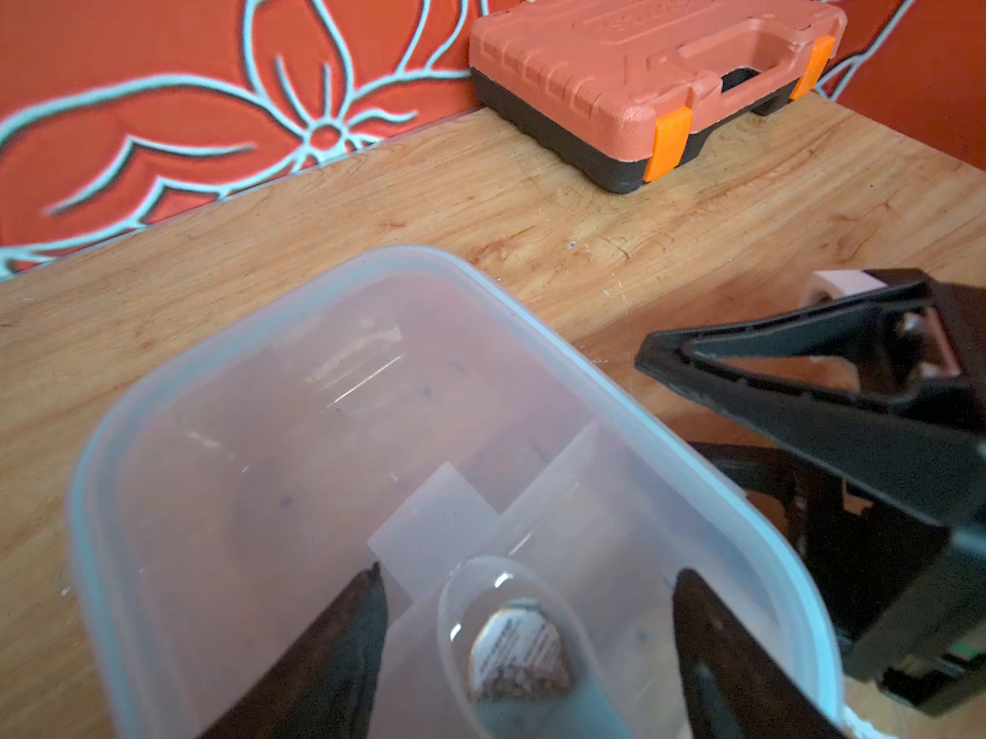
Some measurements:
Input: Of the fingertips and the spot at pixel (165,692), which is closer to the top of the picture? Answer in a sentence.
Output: The fingertips are closer to the top edge than the spot at pixel (165,692).
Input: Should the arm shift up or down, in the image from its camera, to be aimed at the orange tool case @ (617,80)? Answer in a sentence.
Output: The gripper should go up.
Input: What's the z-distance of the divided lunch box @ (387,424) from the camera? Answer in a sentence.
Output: It's roughly 0.20 meters from the lens.
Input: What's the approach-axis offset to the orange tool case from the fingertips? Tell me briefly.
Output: About 0.26 meters, forward only.
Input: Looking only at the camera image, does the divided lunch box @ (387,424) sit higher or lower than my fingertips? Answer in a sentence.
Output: In the camera image, the divided lunch box @ (387,424) appears higher than the fingertips.
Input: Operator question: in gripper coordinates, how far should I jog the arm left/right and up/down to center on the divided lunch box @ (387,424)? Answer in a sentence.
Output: Move the gripper 0.07 meters to the left and 0.03 meters down.
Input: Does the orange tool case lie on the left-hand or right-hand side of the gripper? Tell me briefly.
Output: The orange tool case? right.
